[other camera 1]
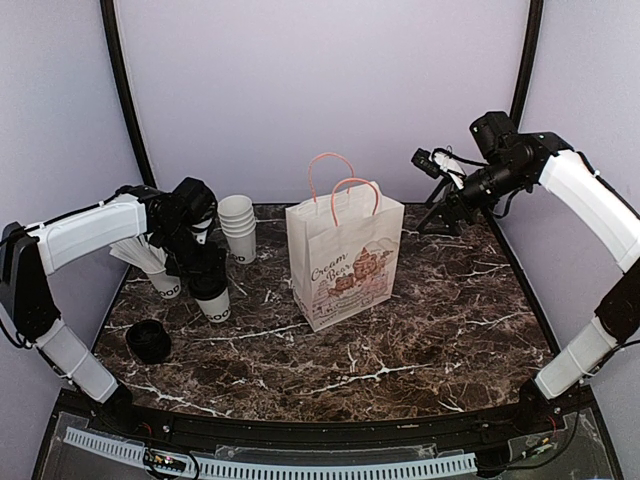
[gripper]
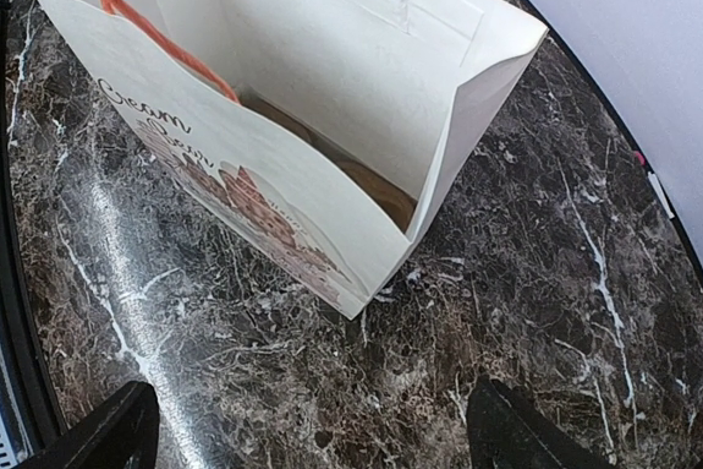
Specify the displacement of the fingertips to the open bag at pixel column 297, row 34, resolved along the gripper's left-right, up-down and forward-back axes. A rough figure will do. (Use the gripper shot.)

left by 1cm; up by 7cm; forward by 22cm

